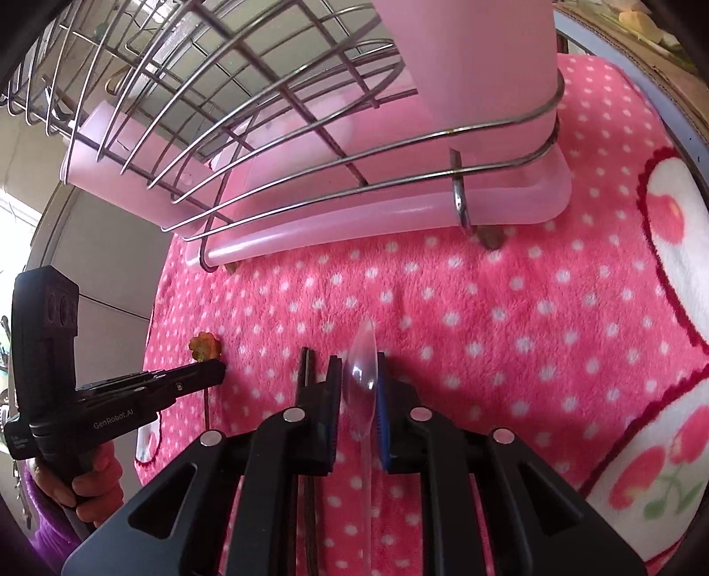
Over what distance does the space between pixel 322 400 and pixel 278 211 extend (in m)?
0.094

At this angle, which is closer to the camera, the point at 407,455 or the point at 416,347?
the point at 407,455

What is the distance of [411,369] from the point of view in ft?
0.388

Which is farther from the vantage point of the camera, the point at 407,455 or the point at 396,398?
the point at 396,398

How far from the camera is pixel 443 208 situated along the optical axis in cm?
9.8

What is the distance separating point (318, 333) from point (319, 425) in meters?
0.071

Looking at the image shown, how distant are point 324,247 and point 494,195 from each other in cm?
10.5

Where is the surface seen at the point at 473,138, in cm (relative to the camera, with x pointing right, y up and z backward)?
(4.1, 5.4, -7.7)

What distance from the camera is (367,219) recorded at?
115mm

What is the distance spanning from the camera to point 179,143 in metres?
0.828

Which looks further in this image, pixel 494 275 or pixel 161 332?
pixel 161 332

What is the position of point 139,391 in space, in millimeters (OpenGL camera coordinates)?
(-118, -54, -106)

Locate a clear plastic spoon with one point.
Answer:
(360, 381)

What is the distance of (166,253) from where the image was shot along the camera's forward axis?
2.595ft

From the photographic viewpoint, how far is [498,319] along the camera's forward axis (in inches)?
4.19

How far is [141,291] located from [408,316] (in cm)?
91.9

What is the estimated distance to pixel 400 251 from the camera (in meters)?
0.140

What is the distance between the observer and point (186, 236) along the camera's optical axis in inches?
7.29

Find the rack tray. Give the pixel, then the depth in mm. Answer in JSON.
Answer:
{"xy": [355, 231], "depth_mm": 120}
